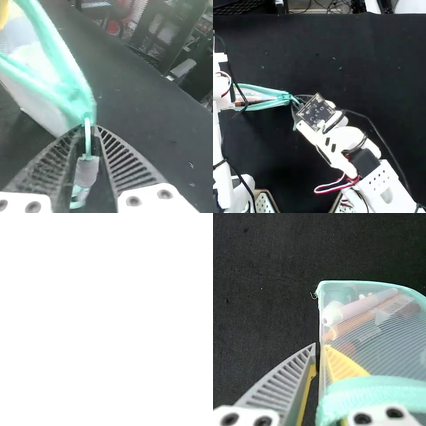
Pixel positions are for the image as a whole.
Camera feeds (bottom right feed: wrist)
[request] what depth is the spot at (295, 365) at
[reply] ~109 mm
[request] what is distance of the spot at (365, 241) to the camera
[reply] ~224 mm
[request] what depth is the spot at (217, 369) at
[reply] ~259 mm
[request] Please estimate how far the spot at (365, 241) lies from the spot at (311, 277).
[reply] ~74 mm
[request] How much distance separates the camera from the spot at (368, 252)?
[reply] ~227 mm
